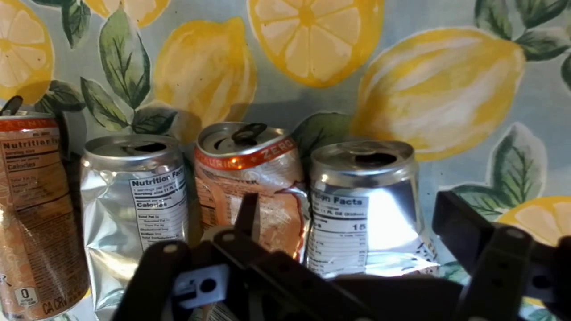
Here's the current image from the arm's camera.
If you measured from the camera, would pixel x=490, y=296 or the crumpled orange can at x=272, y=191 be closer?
Pixel x=490, y=296.
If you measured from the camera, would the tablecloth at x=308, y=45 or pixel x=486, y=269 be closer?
Pixel x=486, y=269.
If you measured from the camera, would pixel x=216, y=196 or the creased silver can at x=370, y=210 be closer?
The creased silver can at x=370, y=210.
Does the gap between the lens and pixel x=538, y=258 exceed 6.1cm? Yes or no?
yes
